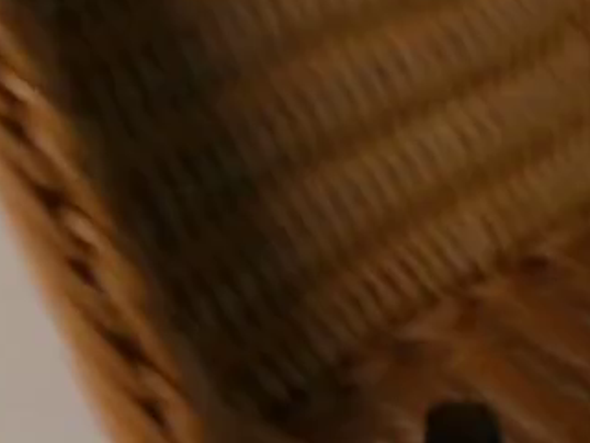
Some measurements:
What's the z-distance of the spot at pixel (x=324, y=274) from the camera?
Roughly 27.4 cm.
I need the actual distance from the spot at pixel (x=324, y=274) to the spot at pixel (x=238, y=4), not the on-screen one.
Roughly 6.8 cm.
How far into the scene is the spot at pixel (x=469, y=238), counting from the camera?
Roughly 29.1 cm.
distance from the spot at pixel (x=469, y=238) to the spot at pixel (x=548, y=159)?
Roughly 3.3 cm.
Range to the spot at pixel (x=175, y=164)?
Roughly 25.5 cm.
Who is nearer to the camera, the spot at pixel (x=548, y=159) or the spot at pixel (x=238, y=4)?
The spot at pixel (x=238, y=4).
